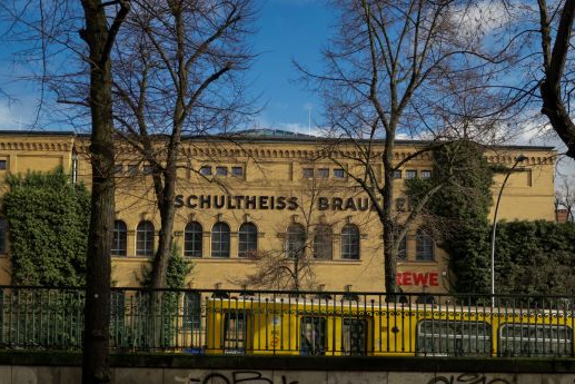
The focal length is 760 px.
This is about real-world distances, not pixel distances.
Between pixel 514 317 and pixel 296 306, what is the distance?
3.61m

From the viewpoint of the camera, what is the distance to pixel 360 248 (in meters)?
42.2

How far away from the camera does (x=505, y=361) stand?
11.7 metres

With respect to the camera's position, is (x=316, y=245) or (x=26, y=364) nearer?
(x=26, y=364)

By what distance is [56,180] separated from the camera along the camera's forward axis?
41892 millimetres

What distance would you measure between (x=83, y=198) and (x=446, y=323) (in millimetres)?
32409

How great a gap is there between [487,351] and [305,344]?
298 centimetres

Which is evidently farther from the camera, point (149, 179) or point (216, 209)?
point (216, 209)

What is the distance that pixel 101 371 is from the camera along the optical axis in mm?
9904

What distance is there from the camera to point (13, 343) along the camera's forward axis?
12133 mm

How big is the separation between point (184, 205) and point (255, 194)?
13.1ft

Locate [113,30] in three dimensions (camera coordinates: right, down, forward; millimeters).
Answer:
(-2241, -2085, 9991)

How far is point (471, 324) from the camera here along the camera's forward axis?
12.4 metres

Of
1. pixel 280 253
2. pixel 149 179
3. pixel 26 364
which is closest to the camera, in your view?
pixel 26 364

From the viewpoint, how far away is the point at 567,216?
59315 mm

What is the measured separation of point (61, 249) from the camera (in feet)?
134

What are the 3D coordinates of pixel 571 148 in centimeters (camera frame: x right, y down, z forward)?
(381, -58, 1002)

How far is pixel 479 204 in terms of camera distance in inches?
1574

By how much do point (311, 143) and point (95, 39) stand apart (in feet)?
104

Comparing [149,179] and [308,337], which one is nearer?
[308,337]

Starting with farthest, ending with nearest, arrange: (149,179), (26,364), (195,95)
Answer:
(149,179), (195,95), (26,364)

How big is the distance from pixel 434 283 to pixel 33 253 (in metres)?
21.7

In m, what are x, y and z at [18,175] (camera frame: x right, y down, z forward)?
(-14.70, -0.90, 42.26)
